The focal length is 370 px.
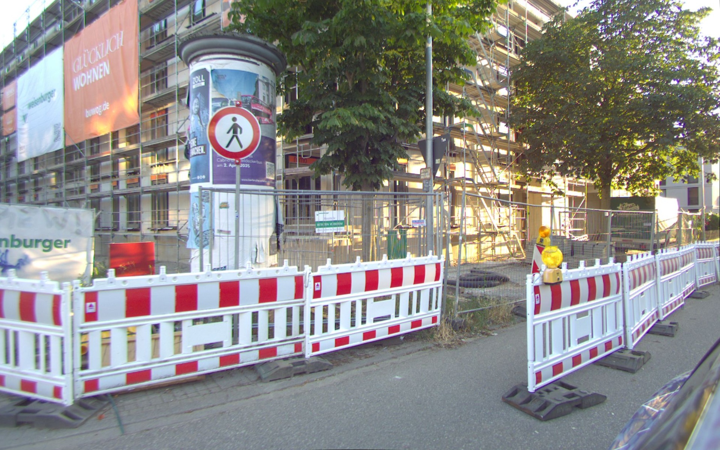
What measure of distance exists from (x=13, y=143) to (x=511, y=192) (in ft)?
131

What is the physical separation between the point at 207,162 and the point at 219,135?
5.26 ft

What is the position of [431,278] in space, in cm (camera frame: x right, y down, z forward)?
(215, 158, 1049)

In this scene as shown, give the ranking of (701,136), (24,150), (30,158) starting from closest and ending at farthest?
(701,136) → (24,150) → (30,158)

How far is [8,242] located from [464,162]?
15562mm

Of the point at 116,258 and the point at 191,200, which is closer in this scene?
the point at 191,200

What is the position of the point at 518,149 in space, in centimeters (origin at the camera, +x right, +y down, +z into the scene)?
(839, -355, 1920)

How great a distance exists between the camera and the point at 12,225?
25.0 feet

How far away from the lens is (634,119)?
1328cm

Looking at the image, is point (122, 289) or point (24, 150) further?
point (24, 150)

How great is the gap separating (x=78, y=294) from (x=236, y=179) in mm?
5604

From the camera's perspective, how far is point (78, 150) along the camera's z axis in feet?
86.3

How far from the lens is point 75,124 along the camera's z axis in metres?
21.5

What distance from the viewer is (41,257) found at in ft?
25.9

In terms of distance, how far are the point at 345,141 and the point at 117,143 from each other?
19625 mm

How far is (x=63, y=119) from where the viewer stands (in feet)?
73.4

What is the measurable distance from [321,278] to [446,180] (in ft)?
20.3

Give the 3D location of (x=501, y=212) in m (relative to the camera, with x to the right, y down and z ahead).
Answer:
(7.39, -0.42, 18.76)

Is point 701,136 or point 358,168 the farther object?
point 701,136

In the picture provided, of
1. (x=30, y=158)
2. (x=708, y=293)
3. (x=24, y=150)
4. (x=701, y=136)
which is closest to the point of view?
(x=708, y=293)

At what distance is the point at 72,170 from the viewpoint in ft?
82.3

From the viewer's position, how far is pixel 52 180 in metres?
26.9

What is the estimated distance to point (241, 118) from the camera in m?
4.24
